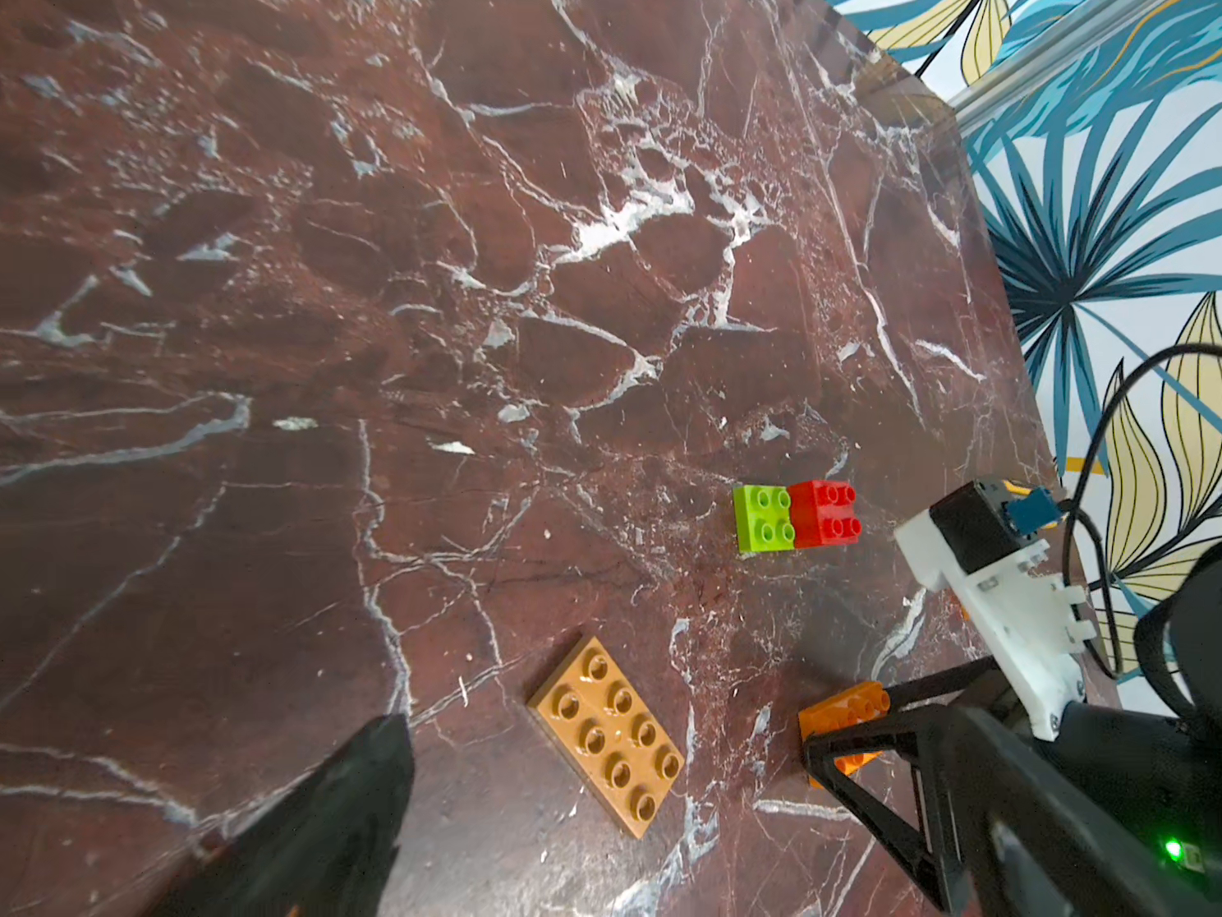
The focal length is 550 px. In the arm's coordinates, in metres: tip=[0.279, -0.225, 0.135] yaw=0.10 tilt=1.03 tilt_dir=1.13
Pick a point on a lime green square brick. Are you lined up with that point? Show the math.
Lime green square brick: at (763, 504)
Going straight down, the gripper lands at: (436, 691)
Error right in the picture ≈ 0.149 m
Error up in the picture ≈ 0.076 m
Picture right, in the arm's axes = (cos(yaw), sin(yaw)) = (cos(0.10), sin(0.10)) = (0.995, 0.100)
Picture up, in the arm's axes = (-sin(yaw), cos(yaw)) = (-0.100, 0.995)
Move = error right × picture right + error up × picture up = 0.149 × (0.995, 0.100) + 0.076 × (-0.100, 0.995) = (0.141, 0.091) m
Goal = tip + move = (0.279, -0.225) + (0.141, 0.091) = (0.420, -0.134) m
Distance to move = √(0.141² + 0.091²) = 0.168 m
Lined up (within 0.02 m)? 0.168 ≥ 0.02, so no
